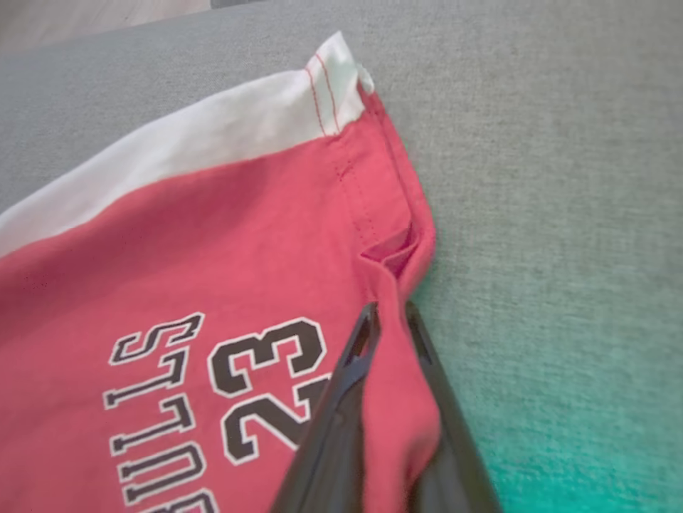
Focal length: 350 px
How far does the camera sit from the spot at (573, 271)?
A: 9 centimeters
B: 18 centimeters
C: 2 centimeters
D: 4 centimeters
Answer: A
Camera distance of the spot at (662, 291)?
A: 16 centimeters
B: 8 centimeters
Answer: B
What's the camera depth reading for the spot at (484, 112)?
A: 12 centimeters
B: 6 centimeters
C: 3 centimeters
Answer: A
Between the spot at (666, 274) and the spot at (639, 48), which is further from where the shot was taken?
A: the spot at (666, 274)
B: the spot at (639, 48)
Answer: B
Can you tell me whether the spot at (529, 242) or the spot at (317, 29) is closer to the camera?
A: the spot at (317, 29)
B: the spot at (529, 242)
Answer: B
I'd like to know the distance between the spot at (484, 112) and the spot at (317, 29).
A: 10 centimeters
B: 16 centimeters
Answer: A
